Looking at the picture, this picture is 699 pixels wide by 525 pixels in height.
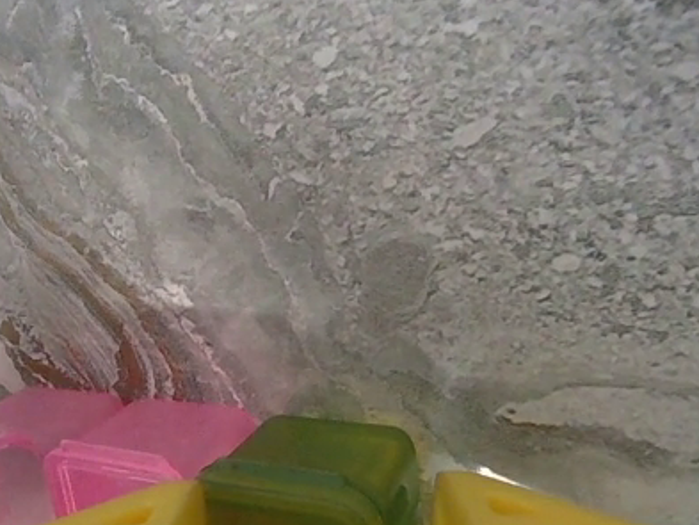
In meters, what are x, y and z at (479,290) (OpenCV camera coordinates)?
(0.018, 0.004, 0.096)

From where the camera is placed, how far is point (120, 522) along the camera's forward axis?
78mm

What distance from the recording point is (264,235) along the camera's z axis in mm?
108

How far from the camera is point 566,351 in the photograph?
0.307ft

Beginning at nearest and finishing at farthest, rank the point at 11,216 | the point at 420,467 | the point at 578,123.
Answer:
the point at 578,123
the point at 420,467
the point at 11,216

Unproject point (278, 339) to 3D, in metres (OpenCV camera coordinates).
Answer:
(-0.012, 0.012, 0.112)

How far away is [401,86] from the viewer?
92 millimetres

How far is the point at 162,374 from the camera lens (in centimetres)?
12.5

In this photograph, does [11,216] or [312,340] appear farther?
[11,216]

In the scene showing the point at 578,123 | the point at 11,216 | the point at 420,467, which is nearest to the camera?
the point at 578,123

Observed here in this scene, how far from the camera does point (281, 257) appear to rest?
10.7cm

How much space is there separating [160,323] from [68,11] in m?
0.06

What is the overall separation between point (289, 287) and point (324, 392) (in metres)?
0.02

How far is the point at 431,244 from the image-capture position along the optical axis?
9.7 centimetres

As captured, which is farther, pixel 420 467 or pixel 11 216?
pixel 11 216

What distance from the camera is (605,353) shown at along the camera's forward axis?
9.2 cm

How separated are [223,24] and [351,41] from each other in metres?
0.02

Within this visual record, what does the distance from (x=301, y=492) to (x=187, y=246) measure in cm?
4.8

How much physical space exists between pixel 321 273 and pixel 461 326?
0.073 ft

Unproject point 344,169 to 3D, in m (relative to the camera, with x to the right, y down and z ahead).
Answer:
(-0.001, -0.013, 0.099)

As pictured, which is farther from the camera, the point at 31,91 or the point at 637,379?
the point at 31,91

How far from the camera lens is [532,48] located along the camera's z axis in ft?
0.28
